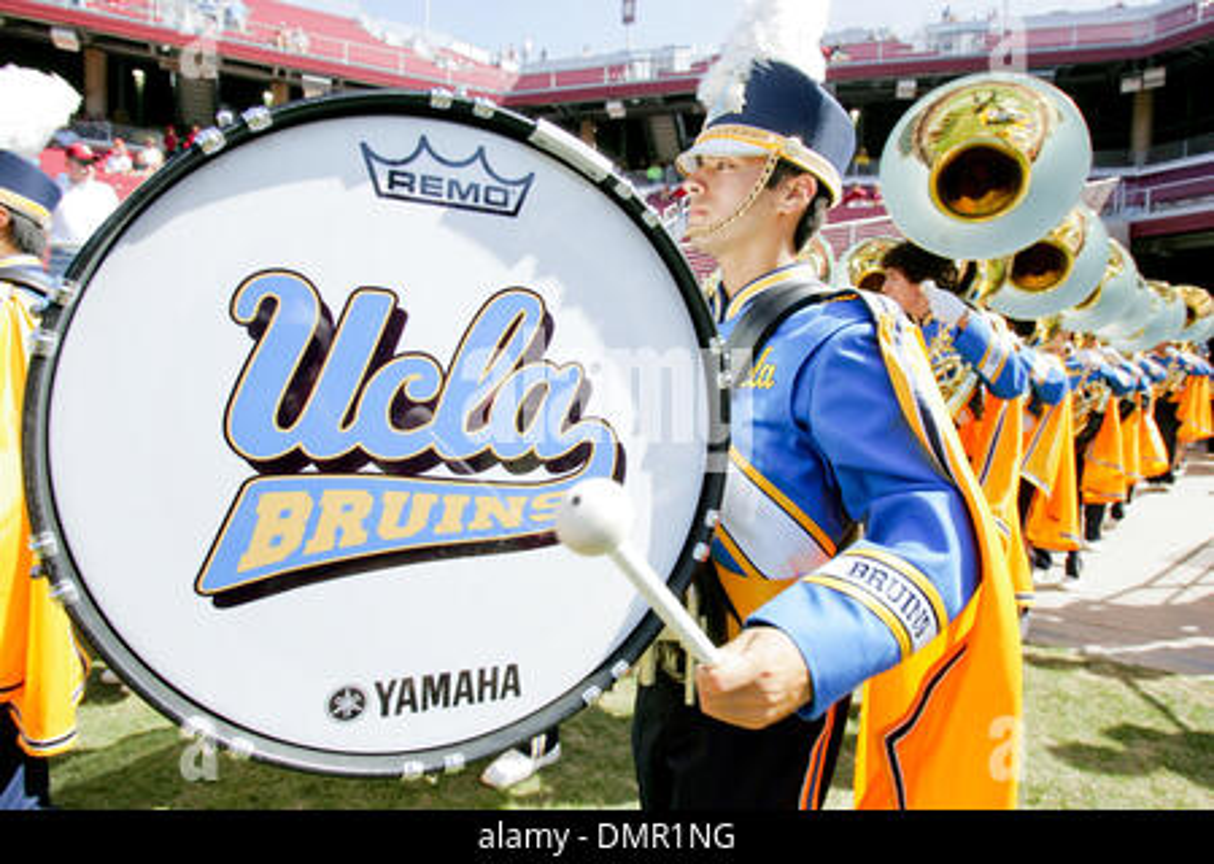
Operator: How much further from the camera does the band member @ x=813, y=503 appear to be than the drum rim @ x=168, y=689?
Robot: 14.1 in.
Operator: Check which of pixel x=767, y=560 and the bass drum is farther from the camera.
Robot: Pixel x=767, y=560.
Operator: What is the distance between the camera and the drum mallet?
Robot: 33.6 in.
